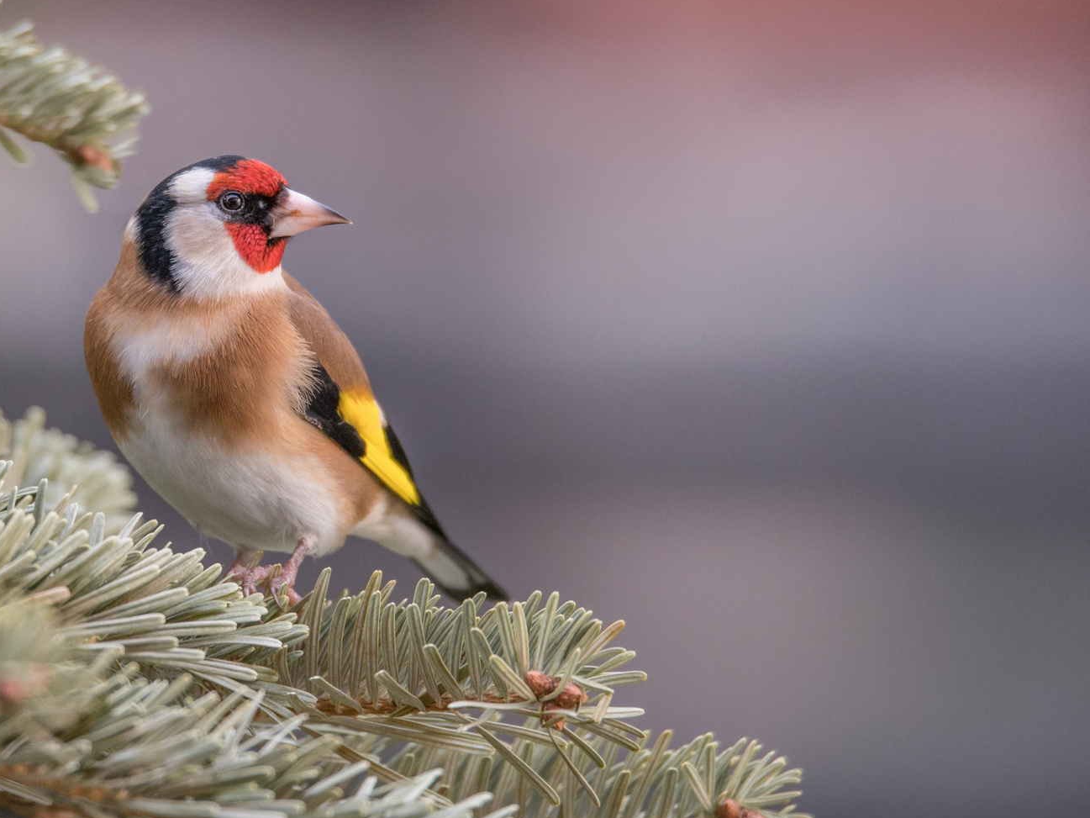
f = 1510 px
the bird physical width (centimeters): 4.1
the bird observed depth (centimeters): 24.1
